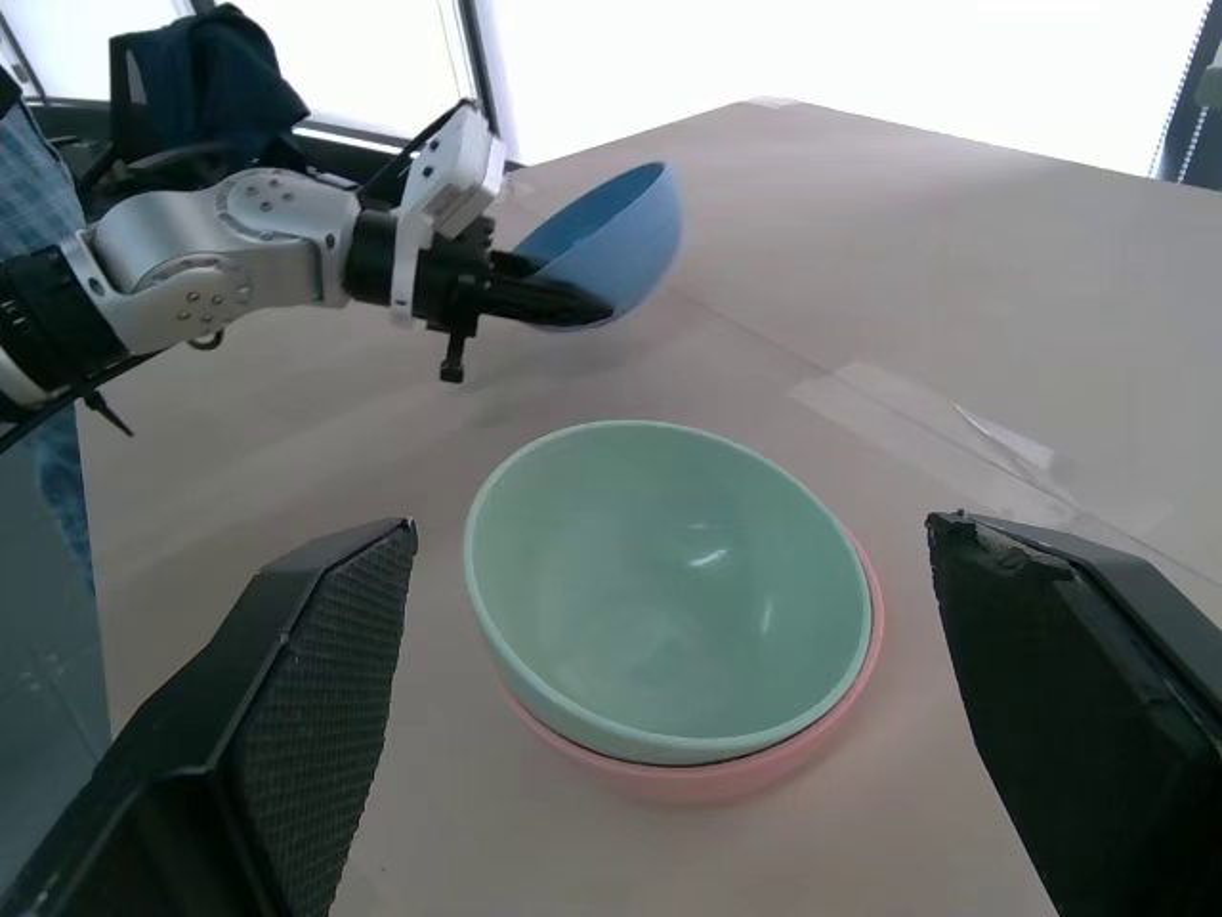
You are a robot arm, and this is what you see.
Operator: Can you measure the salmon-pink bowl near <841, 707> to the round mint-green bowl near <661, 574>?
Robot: 8.8 centimetres
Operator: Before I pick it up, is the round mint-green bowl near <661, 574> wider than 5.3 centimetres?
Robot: yes
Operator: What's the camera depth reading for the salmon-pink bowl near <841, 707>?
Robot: 22.2 centimetres
